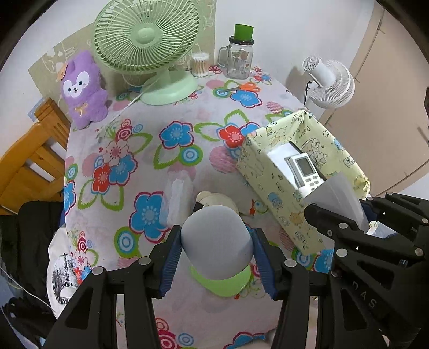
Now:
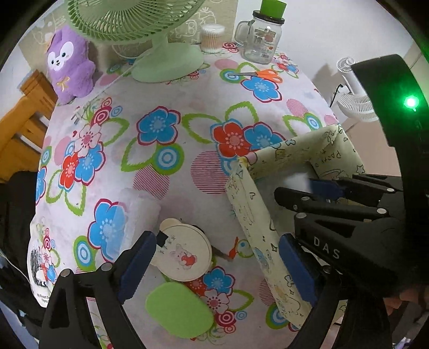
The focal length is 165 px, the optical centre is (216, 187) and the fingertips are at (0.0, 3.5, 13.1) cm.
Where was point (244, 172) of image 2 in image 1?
[252, 141]
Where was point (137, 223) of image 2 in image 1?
[182, 197]
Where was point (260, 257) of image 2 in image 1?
[274, 200]
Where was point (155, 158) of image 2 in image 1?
[181, 156]
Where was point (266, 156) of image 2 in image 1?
[261, 132]
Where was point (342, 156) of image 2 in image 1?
[311, 128]
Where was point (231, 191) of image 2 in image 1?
[243, 162]
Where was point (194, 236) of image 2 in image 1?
[223, 200]
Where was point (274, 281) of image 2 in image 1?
[289, 209]
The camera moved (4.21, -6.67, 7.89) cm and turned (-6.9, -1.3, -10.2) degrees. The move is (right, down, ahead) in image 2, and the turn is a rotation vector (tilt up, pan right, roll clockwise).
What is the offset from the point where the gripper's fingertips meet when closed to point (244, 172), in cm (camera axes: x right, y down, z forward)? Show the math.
Same point in image 1: (252, 141)
Lens distortion: small
Without the rotation = (252, 141) rotated by (6.9, 1.3, 10.2) degrees = (267, 126)
Shift in y = 126 - 172 = -46 px
Pixels from centre = 126 - 187 = -61 px
Depth = (focal length * move down - pixels from centre * move ahead) / shift = (165 * (-6.67) - (-61) * 7.89) / (-46) = (-1100.55 - (-481.29)) / (-46) = -619.26 / (-46) = 13.5 cm
Right of the camera = (x - centre x) * depth / focal length = (244 - 216) * 13.5 / 165 = 2.3 cm
Down from the camera = (y - centre y) * depth / focal length = (172 - 187) * 13.5 / 165 = -1.2 cm
Offset = (right, down, depth) - fingertips = (2.3, -1.2, 13.5) - (0.0, 3.5, 13.1) = (2.3, -4.7, 0.4) cm
Between the fingers? no
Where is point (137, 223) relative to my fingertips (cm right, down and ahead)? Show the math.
Same point in image 1: (182, 197)
Lens distortion: too large to triangulate
Depth ≈ 15.5 cm
Right of the camera ≈ -8.1 cm
Down from the camera ≈ 3.8 cm
Offset = (right, down, depth) - fingertips = (-8.1, 3.8, 15.5) - (0.0, 3.5, 13.1) = (-8.1, 0.3, 2.4) cm
Between the fingers? no
